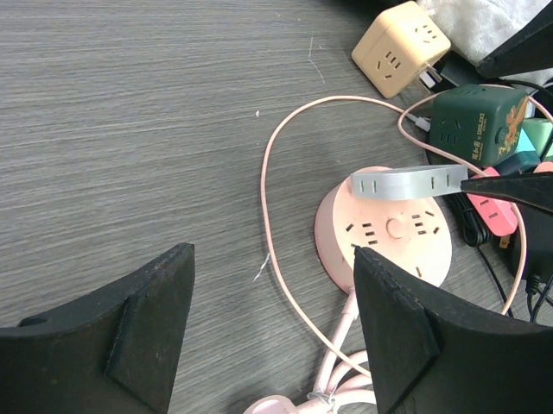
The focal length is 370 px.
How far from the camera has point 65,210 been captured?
0.724 ft

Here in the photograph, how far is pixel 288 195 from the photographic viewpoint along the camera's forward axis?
10.96 inches

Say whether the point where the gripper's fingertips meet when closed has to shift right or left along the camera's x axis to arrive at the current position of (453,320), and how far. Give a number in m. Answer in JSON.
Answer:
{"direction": "right", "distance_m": 0.036}

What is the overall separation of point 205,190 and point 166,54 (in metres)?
0.117

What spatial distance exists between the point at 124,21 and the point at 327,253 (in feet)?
0.769

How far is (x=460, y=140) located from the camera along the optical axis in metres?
0.316

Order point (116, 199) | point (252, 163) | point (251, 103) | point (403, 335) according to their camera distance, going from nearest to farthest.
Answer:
point (403, 335) < point (116, 199) < point (252, 163) < point (251, 103)

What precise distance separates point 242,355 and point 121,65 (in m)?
0.219

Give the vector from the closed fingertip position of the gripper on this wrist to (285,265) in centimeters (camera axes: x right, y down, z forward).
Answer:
(0.7, 2.1, 10.7)

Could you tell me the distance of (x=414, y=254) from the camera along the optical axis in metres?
0.260

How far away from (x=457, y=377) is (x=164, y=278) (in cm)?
7.9

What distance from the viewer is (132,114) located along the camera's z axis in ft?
0.854

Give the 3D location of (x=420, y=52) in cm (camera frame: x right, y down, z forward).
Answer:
(12.1, -13.0, 31.1)

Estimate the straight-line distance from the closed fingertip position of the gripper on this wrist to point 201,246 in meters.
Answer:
0.103

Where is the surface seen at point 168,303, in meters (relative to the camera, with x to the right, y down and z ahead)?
(-0.033, 0.029, 0.113)

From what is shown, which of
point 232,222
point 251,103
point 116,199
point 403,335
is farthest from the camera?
point 251,103

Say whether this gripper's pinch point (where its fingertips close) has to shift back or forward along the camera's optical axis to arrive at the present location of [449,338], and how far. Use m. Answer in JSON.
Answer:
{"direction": "back", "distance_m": 0.083}

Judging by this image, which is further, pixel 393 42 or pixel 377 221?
pixel 393 42

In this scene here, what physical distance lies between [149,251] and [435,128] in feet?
0.858

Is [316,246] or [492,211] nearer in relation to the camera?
[316,246]

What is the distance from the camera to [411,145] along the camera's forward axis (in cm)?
34.6

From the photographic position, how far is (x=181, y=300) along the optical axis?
0.422ft

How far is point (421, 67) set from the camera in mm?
319

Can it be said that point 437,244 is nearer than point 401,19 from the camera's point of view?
Yes

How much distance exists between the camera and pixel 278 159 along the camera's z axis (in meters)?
0.288

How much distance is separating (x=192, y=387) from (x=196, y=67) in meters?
0.229

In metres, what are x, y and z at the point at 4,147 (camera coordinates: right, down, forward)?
(-0.163, -0.036, 0.223)
